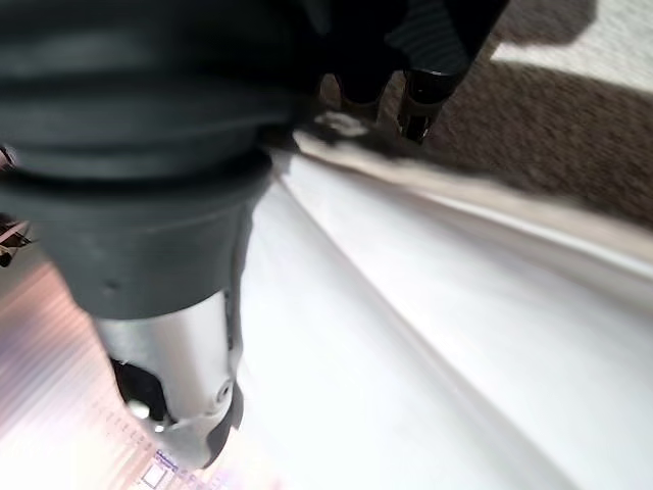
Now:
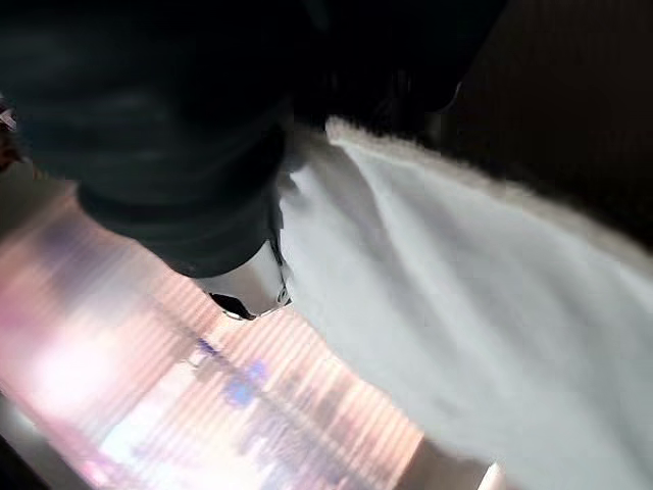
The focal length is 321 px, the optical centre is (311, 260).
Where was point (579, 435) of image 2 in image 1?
out of view
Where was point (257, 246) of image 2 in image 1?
on the gripper
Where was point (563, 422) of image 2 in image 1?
out of view
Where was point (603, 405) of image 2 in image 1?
out of view
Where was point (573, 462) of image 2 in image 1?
out of view
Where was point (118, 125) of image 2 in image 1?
on the gripper
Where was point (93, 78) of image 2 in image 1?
on the gripper
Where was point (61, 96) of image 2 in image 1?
on the gripper
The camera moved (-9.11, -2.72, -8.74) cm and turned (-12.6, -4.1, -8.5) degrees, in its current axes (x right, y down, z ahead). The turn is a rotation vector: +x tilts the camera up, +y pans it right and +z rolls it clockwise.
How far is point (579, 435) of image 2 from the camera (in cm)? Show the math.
Match in image 1: out of view, so can't triangulate
Estimated depth ≈ 9.1 cm
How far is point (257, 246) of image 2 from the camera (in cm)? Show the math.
Match in image 1: it moves with the camera, so can't triangulate
Estimated depth ≈ 10.7 cm
